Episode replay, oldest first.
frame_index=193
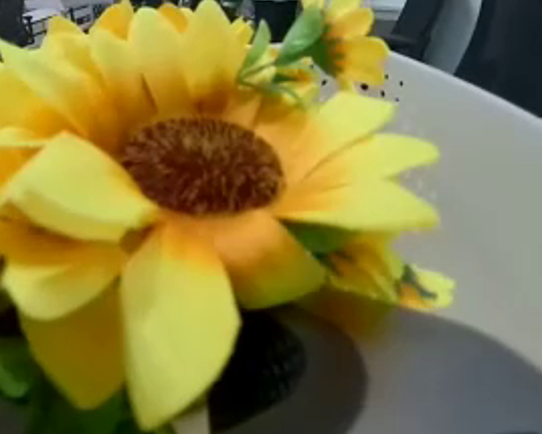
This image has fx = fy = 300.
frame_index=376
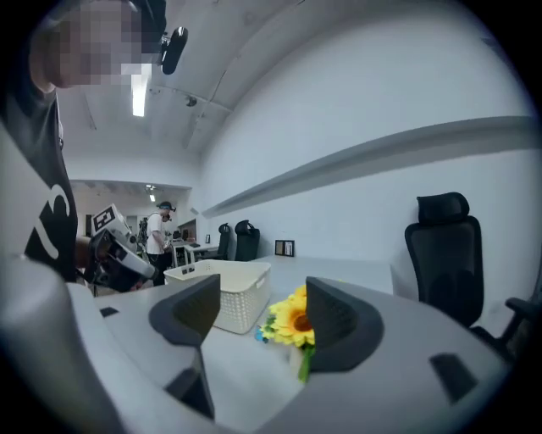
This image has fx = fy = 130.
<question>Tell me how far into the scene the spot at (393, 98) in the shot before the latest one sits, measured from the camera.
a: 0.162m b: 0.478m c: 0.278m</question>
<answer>a</answer>
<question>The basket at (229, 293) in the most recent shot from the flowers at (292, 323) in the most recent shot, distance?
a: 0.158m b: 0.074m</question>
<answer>a</answer>
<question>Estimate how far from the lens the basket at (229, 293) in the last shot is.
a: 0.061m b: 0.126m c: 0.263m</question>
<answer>c</answer>
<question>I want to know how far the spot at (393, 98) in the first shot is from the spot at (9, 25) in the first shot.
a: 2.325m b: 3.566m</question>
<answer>b</answer>
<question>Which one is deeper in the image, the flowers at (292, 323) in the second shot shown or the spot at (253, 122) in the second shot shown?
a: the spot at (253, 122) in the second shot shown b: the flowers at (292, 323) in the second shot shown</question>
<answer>a</answer>
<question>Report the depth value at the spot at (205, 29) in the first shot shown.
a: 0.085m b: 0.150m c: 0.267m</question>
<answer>a</answer>
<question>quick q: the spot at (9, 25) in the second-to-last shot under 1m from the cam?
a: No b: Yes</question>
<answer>a</answer>
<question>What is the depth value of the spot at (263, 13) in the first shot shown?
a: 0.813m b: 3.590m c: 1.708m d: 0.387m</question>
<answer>c</answer>
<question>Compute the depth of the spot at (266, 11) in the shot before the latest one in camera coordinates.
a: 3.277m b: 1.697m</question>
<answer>b</answer>
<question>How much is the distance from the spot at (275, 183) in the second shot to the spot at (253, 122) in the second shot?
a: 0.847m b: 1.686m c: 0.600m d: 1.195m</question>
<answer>a</answer>
